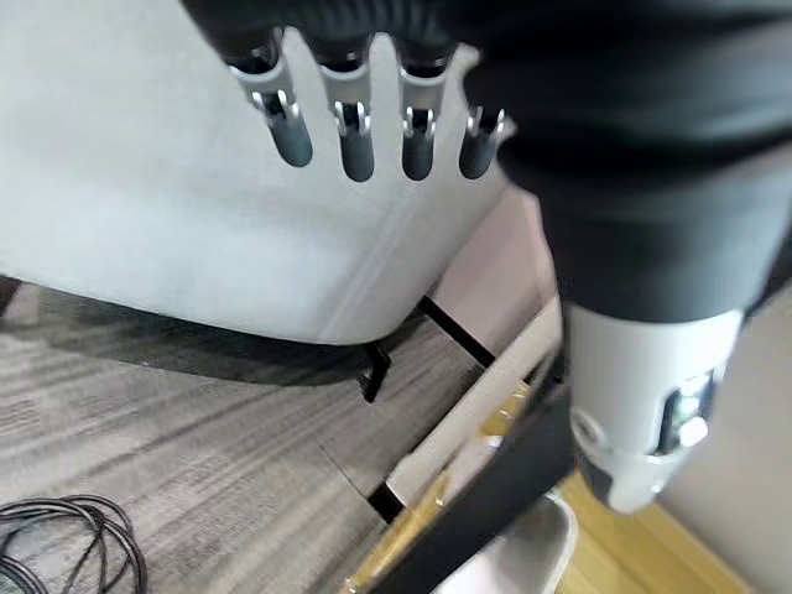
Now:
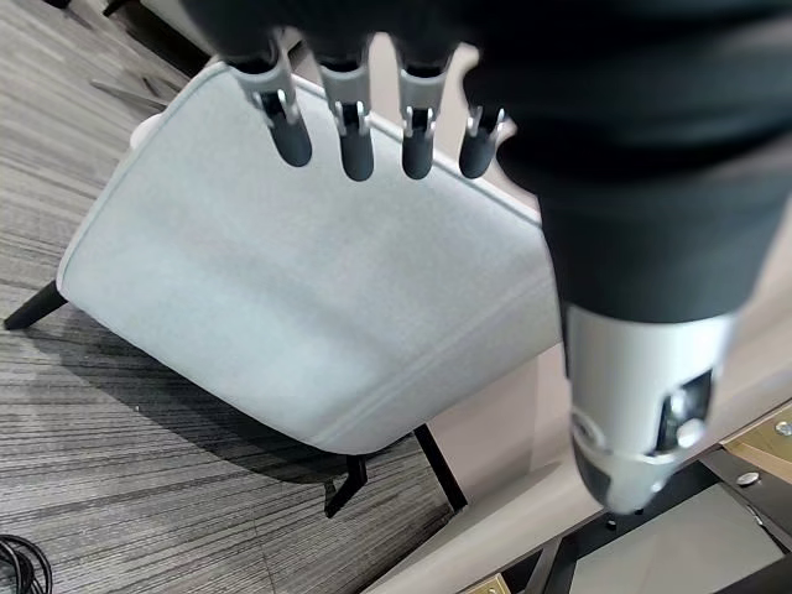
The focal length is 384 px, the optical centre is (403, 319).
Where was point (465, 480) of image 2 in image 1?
[488, 339]
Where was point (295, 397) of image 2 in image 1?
[284, 299]
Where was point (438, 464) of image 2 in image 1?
[458, 334]
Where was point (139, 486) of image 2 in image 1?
[178, 425]
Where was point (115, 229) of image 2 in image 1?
[14, 179]
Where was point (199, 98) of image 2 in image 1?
out of view
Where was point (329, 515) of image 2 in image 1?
[369, 400]
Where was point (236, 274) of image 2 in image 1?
[158, 182]
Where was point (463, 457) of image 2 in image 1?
[480, 319]
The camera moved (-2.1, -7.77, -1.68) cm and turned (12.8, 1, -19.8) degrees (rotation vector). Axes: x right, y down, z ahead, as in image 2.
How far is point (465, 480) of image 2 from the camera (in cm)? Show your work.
Match in image 1: (488, 339)
Lens distortion: small
Corrected for the turn = (488, 339) rotated by (-12.8, -1, 19.8) degrees = (457, 454)
Disparity in y = 454 - 480 = -26 px
Pixels from centre = 454 - 319 = 135 px
Depth = (focal length * move down - pixels from centre * move ahead) / disparity = (384 * (-7.77) - 135 * (-1.68)) / (-26) = (-2983.68 - (-226.8)) / (-26) = -2756.88 / (-26) = 106.0 cm
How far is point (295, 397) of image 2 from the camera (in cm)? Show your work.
Match in image 1: (284, 299)
Lens distortion: small
Corrected for the turn = (284, 299) rotated by (-12.8, -1, 19.8) degrees = (276, 343)
Disparity in y = 343 - 397 = -54 px
Pixels from centre = 343 - 319 = 24 px
Depth = (focal length * move down - pixels from centre * move ahead) / disparity = (384 * (-7.77) - 24 * (-1.68)) / (-54) = (-2983.68 - (-40.32)) / (-54) = -2943.36 / (-54) = 54.5 cm
